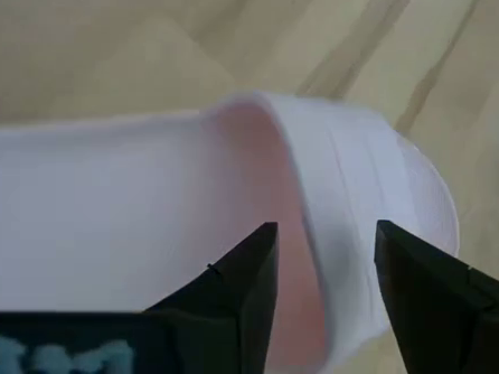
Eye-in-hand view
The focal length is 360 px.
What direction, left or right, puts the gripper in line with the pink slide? Left.
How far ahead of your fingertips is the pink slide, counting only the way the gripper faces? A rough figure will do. 3 cm.
